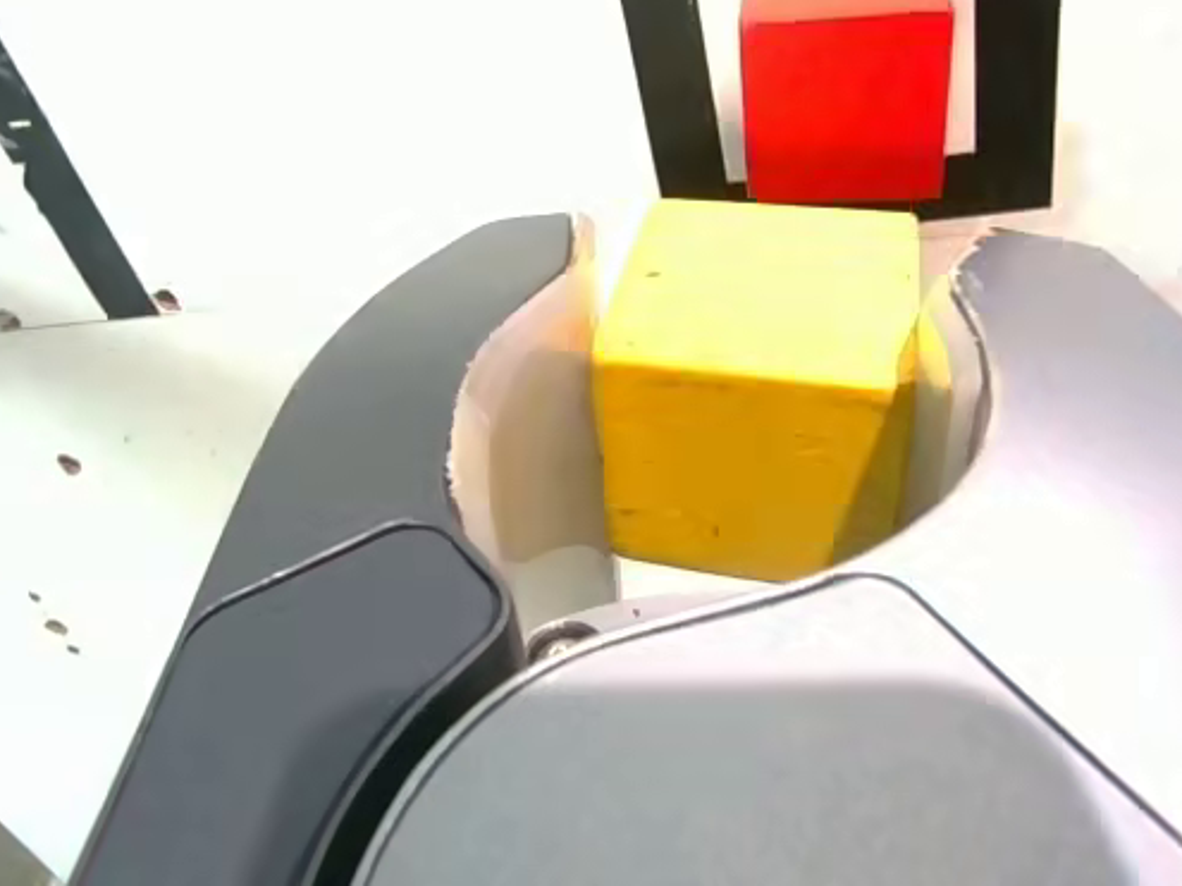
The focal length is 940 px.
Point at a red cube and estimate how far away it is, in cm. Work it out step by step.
Position in the image: (846, 39)
Edges: (743, 80), (949, 80)
Span in pixels = 949 − 743 = 206 px
Actual span ≈ 4.0 cm
Depth = focal length × actual span ÷ span in pixels = 940 × 4.0 ÷ 206 = 18.3 cm
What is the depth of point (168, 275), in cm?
29.2
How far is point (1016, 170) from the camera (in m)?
0.229
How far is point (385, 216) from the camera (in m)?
0.266
